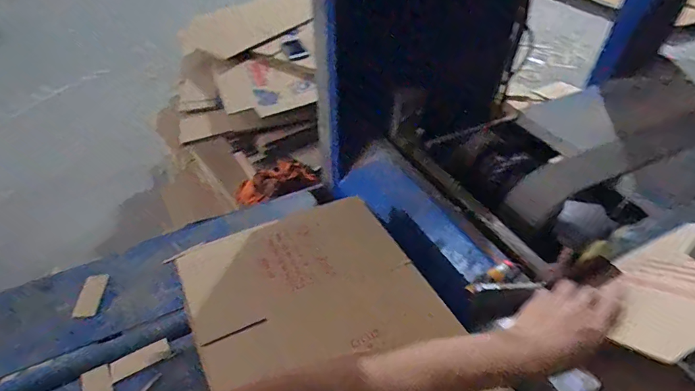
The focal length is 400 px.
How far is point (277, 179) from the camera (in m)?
1.341
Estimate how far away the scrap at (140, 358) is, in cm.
59.7
